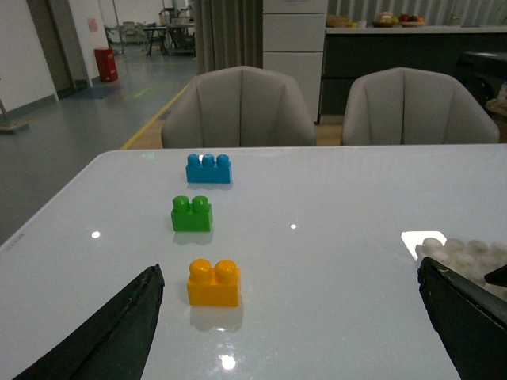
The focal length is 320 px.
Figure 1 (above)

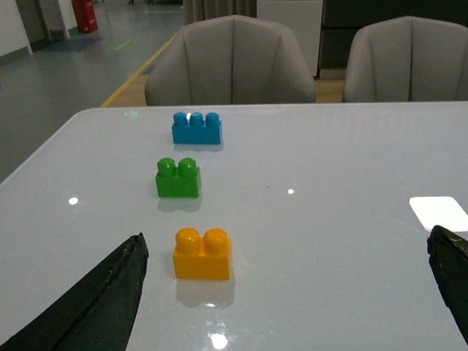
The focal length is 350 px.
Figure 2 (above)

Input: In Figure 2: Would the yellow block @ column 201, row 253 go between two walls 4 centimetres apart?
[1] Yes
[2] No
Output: [2] No
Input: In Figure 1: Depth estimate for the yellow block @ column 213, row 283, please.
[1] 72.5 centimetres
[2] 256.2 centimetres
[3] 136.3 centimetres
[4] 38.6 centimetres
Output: [4] 38.6 centimetres
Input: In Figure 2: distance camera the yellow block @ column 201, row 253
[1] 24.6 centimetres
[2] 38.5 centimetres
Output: [2] 38.5 centimetres
